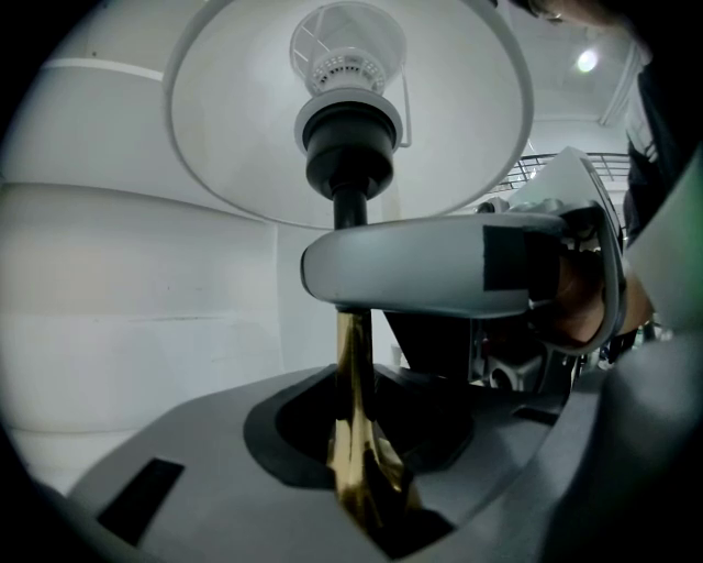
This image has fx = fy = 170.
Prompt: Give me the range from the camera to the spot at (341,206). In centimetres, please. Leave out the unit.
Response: 9.4

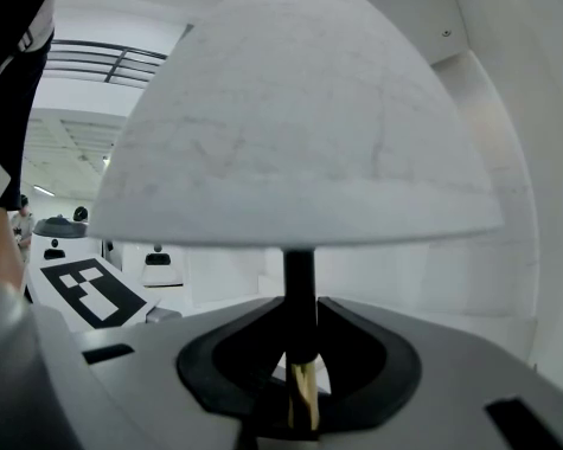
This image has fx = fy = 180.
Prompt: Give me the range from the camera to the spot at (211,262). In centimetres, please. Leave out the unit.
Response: 52.7

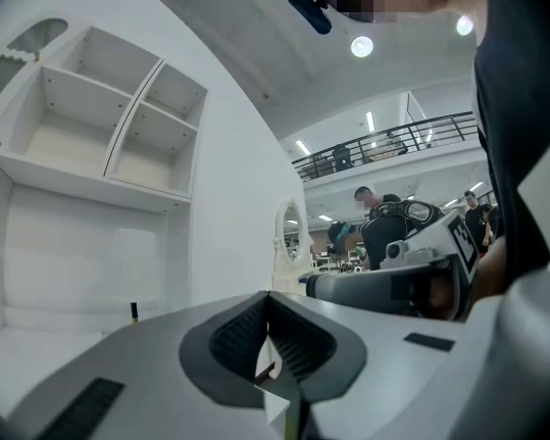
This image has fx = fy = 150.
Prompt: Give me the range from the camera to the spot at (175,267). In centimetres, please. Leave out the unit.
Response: 51.8

